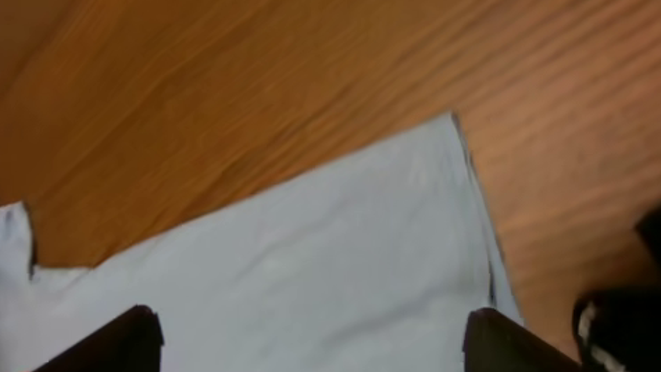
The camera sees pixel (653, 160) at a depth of 21.5 centimeters.
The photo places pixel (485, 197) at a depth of 25.1 centimeters.
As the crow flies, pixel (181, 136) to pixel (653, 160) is 31.3 centimeters.
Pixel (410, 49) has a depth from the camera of 27.2 centimeters.
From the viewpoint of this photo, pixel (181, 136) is 36.4 centimeters away.
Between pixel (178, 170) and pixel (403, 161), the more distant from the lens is pixel (178, 170).
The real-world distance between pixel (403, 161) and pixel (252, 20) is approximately 16.1 centimeters.
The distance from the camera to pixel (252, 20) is 33.0 centimeters.
